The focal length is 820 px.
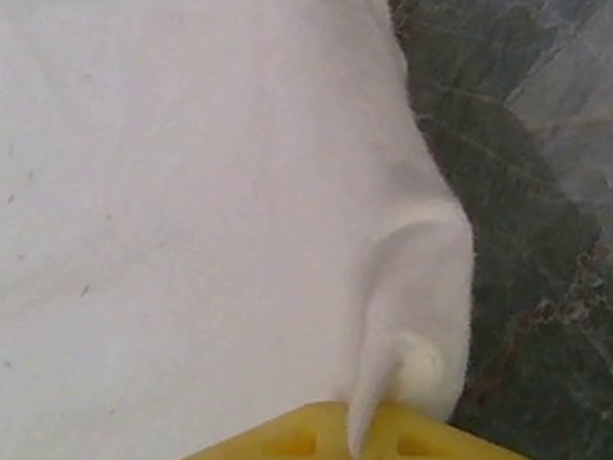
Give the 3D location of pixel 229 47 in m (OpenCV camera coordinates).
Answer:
(-0.018, -0.042, 0.186)

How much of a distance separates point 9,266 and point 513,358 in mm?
133

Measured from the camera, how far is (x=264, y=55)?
6.96 inches

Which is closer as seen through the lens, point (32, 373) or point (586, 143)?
point (586, 143)

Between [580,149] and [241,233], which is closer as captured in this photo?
[580,149]

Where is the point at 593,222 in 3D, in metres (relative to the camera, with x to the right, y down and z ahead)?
(0.055, -0.001, 0.154)

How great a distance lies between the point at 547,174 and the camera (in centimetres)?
15.8

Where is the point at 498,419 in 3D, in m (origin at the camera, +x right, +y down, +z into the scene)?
(0.038, 0.037, 0.162)

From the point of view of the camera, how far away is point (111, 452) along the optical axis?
0.670 feet

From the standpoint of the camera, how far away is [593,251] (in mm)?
154

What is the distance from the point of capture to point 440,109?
16.8cm

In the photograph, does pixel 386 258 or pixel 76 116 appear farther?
pixel 76 116

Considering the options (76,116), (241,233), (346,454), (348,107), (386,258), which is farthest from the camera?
(76,116)

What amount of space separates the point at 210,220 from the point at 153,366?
0.038 m

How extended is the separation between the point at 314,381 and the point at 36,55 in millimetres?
113

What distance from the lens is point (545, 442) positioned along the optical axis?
158 millimetres

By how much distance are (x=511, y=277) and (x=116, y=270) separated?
0.097 meters

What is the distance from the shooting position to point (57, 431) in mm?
213

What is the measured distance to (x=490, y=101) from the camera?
0.163 meters

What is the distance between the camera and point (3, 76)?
22.0 cm

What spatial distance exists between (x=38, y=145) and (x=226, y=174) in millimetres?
59

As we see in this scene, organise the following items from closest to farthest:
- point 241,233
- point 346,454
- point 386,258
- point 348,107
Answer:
point 346,454 → point 386,258 → point 348,107 → point 241,233
